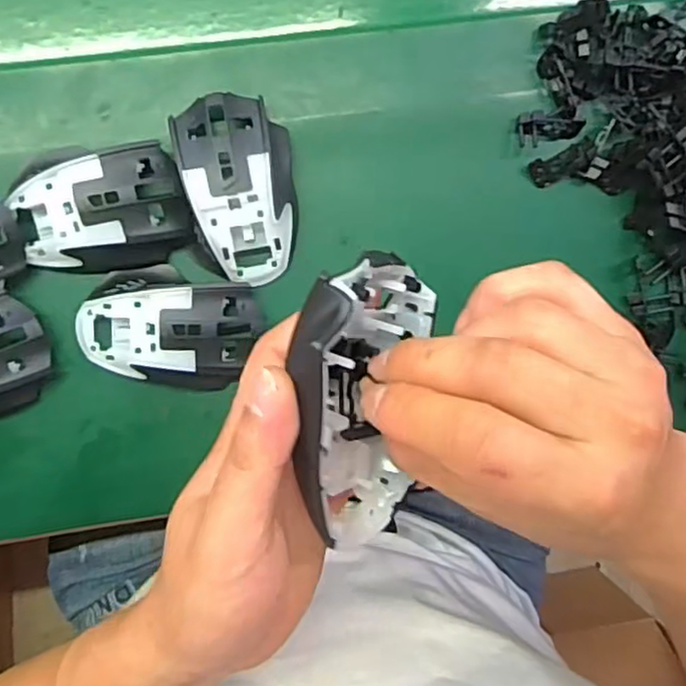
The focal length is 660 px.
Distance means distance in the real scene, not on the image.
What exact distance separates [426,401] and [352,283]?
0.050 metres

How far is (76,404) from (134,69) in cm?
21.8

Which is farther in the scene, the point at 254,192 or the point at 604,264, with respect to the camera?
the point at 604,264

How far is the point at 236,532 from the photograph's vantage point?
23.2 centimetres

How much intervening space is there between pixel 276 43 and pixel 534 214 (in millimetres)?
204

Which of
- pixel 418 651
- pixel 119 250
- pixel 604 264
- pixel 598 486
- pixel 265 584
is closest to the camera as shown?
pixel 598 486

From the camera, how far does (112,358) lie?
421mm

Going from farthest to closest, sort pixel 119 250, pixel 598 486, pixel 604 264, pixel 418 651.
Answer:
pixel 604 264
pixel 119 250
pixel 418 651
pixel 598 486

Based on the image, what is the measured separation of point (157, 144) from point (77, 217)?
0.067 m

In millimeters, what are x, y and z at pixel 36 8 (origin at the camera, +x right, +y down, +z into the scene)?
(-193, -211, 417)

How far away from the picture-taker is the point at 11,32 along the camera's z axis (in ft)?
1.372

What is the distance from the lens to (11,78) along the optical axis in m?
0.410

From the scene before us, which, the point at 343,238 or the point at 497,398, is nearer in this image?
the point at 497,398

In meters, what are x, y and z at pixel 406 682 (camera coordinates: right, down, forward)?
(0.034, 0.183, 0.357)

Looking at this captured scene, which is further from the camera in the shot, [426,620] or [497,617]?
[497,617]

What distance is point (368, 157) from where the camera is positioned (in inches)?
17.27

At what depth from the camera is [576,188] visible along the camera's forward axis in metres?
0.451

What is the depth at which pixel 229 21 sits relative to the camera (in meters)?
0.428

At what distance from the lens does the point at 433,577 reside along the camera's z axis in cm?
43.4

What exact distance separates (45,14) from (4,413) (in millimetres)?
255

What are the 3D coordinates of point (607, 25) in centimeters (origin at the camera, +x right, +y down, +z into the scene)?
(17.0, -20.5, 42.7)

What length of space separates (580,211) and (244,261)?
9.10 inches

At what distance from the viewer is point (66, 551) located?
1.831 feet
